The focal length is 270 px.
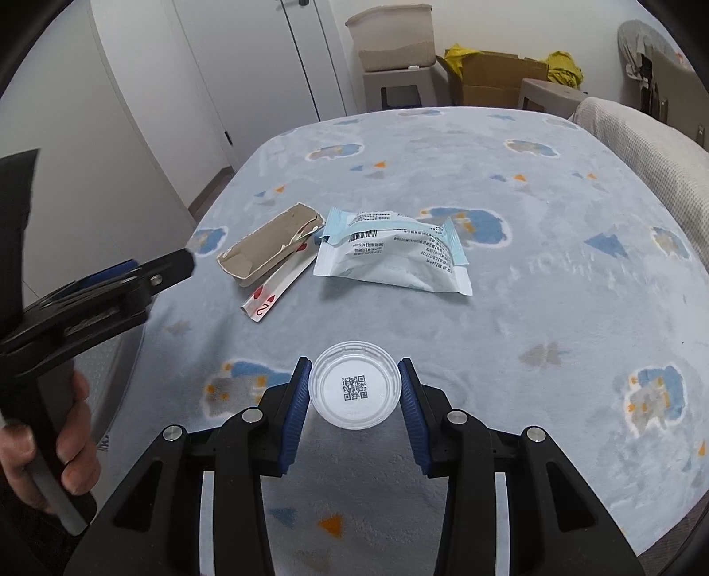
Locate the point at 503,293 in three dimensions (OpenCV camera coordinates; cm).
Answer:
(10.3, -0.2, 17.0)

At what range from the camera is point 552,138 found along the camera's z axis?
0.302 metres

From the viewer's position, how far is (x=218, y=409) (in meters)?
0.162

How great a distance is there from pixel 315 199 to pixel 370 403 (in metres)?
0.237

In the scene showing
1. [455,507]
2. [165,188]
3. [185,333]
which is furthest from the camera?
[165,188]

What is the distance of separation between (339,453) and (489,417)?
0.280 ft

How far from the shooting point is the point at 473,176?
25.9 centimetres

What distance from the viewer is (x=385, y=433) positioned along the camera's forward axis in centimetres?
13.5

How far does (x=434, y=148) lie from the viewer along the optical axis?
312mm

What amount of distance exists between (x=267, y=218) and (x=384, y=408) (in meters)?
0.248

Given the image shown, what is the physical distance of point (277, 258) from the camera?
0.199 meters

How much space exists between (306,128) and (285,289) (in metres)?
0.434

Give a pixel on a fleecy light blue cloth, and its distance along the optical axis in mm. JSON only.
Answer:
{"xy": [532, 310], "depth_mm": 157}

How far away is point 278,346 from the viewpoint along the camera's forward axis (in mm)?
183

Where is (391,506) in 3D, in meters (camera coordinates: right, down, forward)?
(0.019, 0.108, 0.109)

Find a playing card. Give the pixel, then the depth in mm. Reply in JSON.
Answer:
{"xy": [277, 290], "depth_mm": 206}

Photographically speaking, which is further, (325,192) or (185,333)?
(325,192)

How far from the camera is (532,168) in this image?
0.254 m

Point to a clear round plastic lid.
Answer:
(355,384)

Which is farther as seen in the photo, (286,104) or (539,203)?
(286,104)
